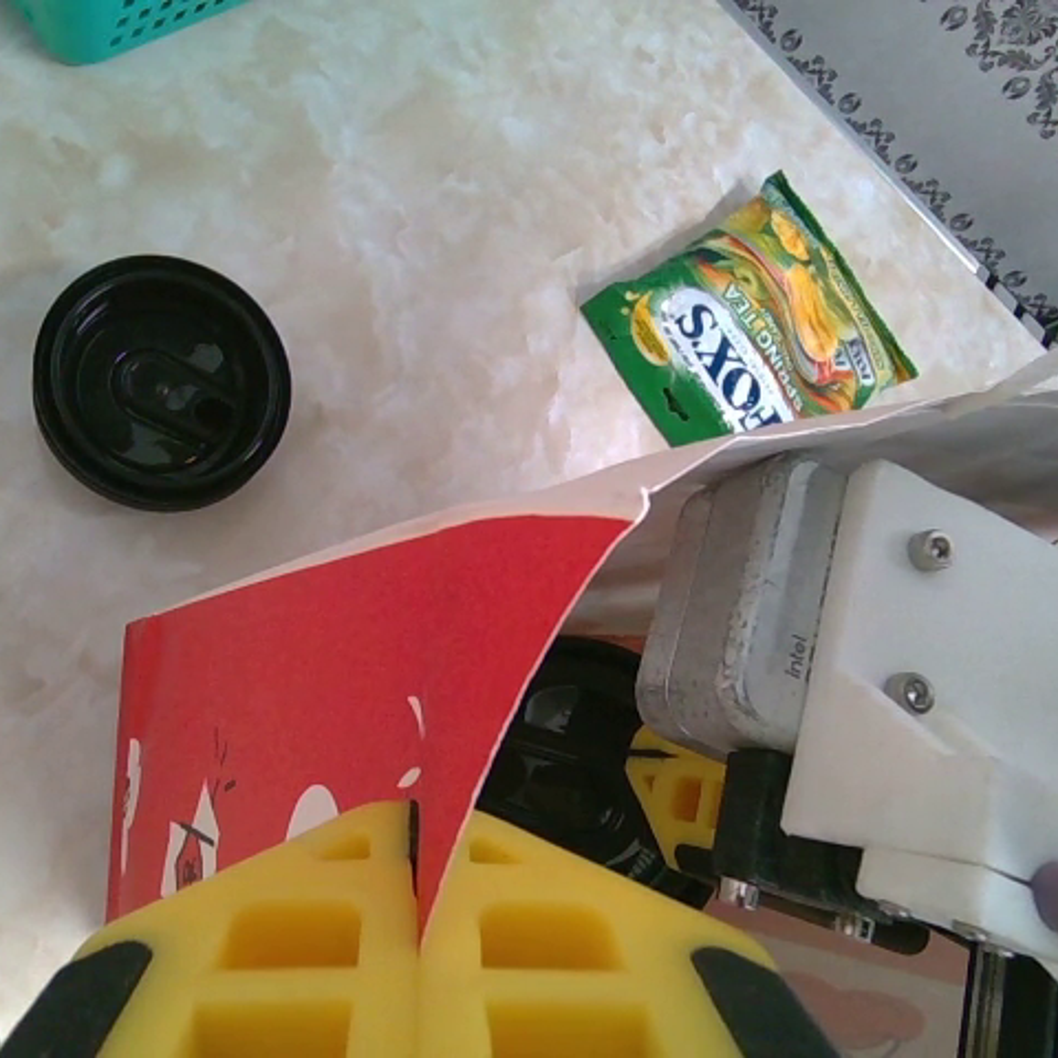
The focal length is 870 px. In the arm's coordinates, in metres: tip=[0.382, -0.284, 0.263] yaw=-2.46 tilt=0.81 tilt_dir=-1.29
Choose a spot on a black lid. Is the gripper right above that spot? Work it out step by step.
Black lid: at (162, 384)
Going straight down, the gripper lands at: (165, 800)
Error right in the image ≈ -0.016 m
Error up in the image ≈ 0.148 m
Image right, in the arm's axes = (cos(yaw), sin(yaw)) = (cos(-2.46), sin(-2.46)) = (-0.777, -0.630)
Image up, in the arm's axes = (-sin(yaw), cos(yaw)) = (0.630, -0.777)
Move = error right × image right + error up × image up = -0.016 × (-0.777, -0.630) + 0.148 × (0.630, -0.777) = (0.106, -0.105) m
New position = tip + move = (0.382, -0.284) + (0.106, -0.105) = (0.488, -0.389) m
Distance to move = √(0.106² + (-0.105)²) = 0.149 m
Lined up (within 0.02 m)? 0.149 ≥ 0.02, so no
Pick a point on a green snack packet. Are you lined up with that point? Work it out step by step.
Green snack packet: at (750, 331)
Going straight down, the gripper lands at: (165, 800)
Error right in the image ≈ 0.256 m
Error up in the image ≈ 0.220 m
Image right, in the arm's axes = (cos(yaw), sin(yaw)) = (cos(-2.46), sin(-2.46)) = (-0.777, -0.630)
Image up, in the arm's axes = (-sin(yaw), cos(yaw)) = (0.630, -0.777)
Move = error right × image right + error up × image up = 0.256 × (-0.777, -0.630) + 0.220 × (0.630, -0.777) = (-0.060, -0.332) m
New position = tip + move = (0.382, -0.284) + (-0.060, -0.332) = (0.322, -0.616) m
Distance to move = √((-0.060)² + (-0.332)²) = 0.337 m
Lined up (within 0.02 m)? 0.337 ≥ 0.02, so no
